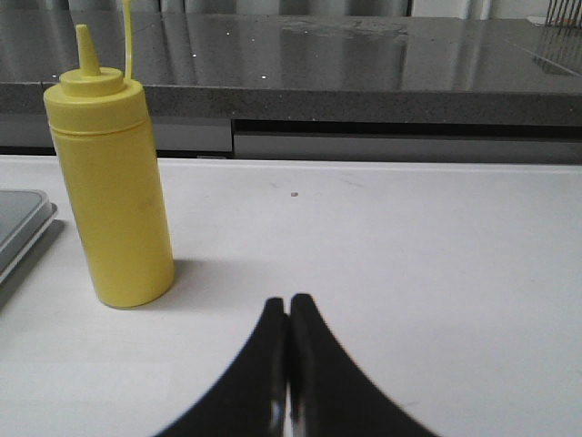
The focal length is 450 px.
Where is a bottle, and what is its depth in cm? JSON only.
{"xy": [100, 123], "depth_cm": 27.4}
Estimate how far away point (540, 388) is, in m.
0.288
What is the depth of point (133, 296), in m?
0.341
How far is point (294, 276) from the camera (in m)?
0.382
